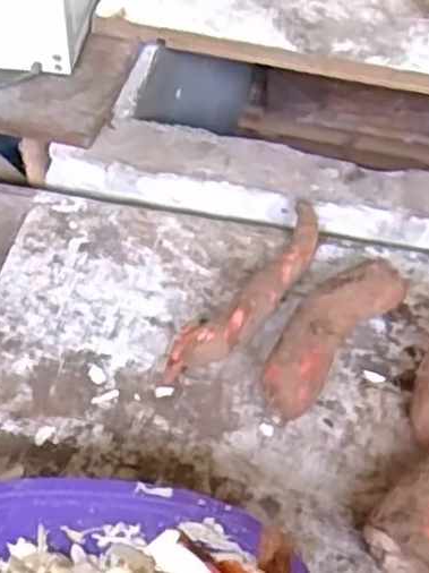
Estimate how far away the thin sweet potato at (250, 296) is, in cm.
68.6
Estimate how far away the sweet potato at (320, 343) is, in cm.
65.5
